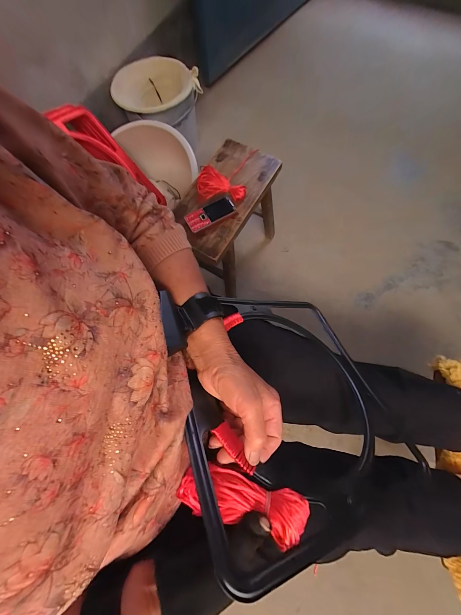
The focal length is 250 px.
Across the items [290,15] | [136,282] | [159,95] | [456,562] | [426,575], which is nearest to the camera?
[136,282]

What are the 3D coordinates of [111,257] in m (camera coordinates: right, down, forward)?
(-0.106, -0.045, 0.222)

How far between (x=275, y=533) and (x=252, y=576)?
0.144ft

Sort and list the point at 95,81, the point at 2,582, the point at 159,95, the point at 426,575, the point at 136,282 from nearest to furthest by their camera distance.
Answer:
the point at 2,582, the point at 136,282, the point at 426,575, the point at 95,81, the point at 159,95

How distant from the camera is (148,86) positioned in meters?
1.062

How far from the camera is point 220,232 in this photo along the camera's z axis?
0.649 meters

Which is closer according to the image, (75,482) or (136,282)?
(75,482)

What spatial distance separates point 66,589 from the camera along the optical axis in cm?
17.2

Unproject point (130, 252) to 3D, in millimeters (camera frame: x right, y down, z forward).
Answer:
(-95, -52, 235)

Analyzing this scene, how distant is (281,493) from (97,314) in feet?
0.787

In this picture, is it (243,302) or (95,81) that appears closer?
(243,302)

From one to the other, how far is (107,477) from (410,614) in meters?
0.957

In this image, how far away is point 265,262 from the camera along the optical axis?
1.049 meters

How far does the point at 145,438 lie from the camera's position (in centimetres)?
23.8

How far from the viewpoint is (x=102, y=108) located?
93.3 centimetres

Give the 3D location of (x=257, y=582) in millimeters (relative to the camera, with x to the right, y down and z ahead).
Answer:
(21, 216, 195)

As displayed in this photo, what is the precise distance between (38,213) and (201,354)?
196 mm

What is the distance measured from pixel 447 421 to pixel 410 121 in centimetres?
151.5

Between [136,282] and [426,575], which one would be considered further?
[426,575]

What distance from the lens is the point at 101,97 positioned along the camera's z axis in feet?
2.991

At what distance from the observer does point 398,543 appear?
377 mm

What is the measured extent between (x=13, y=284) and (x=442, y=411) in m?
0.604

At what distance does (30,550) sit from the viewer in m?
0.150
